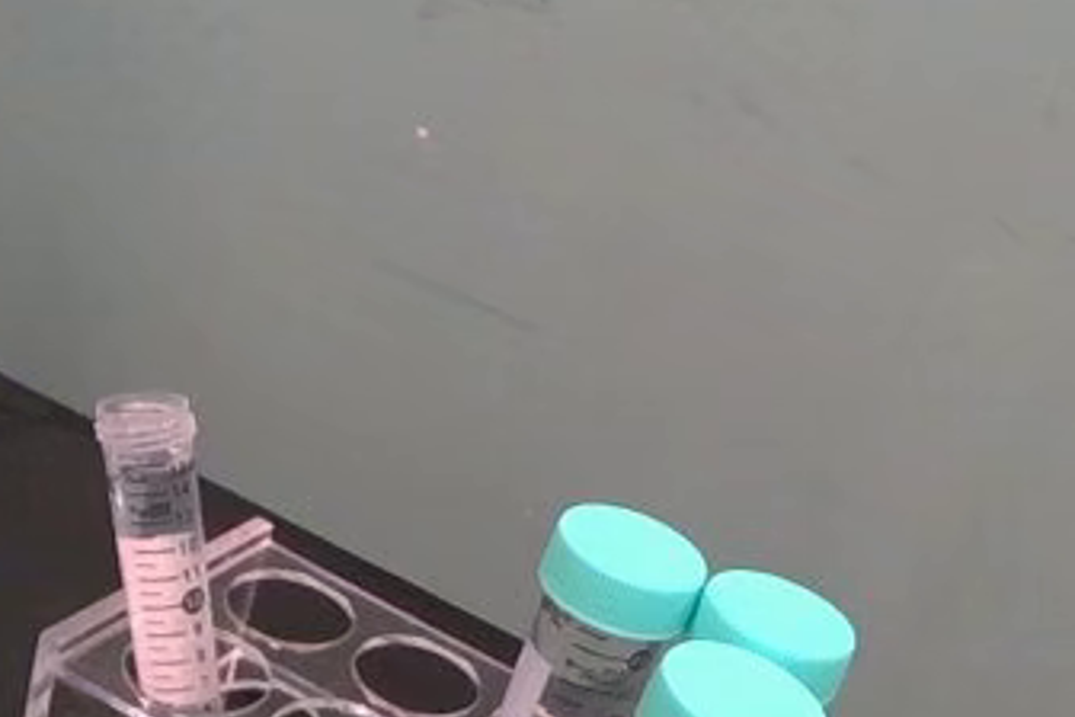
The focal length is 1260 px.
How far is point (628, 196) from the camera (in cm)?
73.8
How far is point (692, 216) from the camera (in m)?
0.730
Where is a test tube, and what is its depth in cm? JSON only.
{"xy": [145, 433], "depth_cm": 23.7}
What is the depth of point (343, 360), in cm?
83.1
